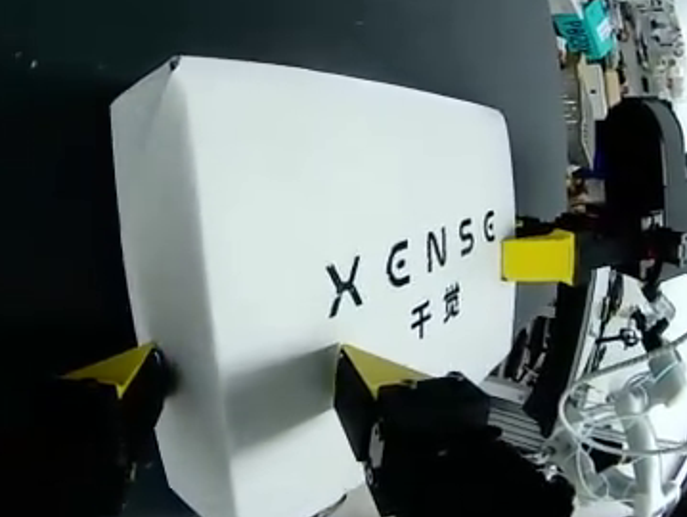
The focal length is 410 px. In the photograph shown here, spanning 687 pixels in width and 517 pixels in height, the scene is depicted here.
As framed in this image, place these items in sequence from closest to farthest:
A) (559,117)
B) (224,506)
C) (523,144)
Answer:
(224,506) < (523,144) < (559,117)

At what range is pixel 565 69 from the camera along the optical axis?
1017 millimetres

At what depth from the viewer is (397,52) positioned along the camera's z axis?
19.3cm

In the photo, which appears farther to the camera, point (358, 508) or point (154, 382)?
point (358, 508)

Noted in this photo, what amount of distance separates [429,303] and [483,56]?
0.227 metres

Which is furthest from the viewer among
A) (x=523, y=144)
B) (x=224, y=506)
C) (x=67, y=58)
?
(x=523, y=144)

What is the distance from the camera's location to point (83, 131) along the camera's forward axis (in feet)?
0.299

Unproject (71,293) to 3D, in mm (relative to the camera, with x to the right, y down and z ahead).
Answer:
(-76, 12, 96)

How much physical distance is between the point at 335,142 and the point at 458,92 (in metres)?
0.176

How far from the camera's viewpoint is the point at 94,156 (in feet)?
0.312

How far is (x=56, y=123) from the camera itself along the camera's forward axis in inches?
3.34

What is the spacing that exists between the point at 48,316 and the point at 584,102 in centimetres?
135.5

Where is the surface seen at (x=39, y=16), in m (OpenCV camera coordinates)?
(-0.082, -0.067, 0.073)

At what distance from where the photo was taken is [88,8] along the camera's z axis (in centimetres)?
8.3

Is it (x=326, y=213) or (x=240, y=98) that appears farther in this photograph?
(x=326, y=213)

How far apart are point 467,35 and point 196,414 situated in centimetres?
29.2

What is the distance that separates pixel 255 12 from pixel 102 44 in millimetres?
61

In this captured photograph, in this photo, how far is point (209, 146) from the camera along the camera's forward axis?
3.24 inches

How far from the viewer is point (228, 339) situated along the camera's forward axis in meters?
0.091

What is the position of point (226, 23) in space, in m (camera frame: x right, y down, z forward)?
(-0.038, -0.082, 0.119)

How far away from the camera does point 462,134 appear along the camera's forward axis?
0.541 ft

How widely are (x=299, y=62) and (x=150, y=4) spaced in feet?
0.210
